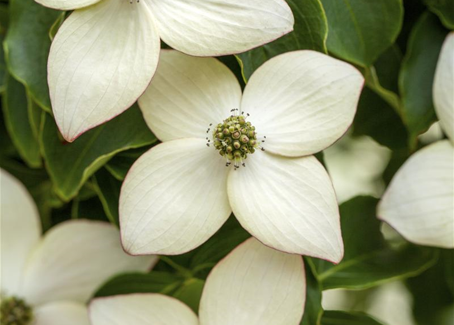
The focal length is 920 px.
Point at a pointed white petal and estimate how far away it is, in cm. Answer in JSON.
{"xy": [77, 262], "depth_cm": 31.9}
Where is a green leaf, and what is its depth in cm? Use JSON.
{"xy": [420, 74], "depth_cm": 31.0}
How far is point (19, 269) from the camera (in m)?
0.323
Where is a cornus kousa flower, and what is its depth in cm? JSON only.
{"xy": [239, 154], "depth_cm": 27.6}
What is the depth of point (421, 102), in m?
0.309
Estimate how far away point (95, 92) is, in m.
0.264
